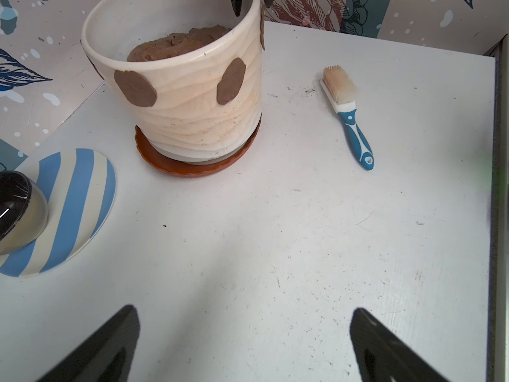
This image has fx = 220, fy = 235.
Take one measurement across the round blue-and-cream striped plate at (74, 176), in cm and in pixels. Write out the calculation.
True span ≈ 19.8 cm
Opposite edges: (38, 273), (78, 148)
Apparent span = √((78 - 38)² + (273 - 148)²) = 131 px
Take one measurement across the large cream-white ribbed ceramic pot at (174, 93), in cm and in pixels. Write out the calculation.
True span ≈ 17.1 cm
Opposite edges: (106, 81), (261, 81)
Apparent span = 261 - 106 = 155 px
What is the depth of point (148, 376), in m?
0.24
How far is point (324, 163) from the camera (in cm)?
33.3
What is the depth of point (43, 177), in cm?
37.6
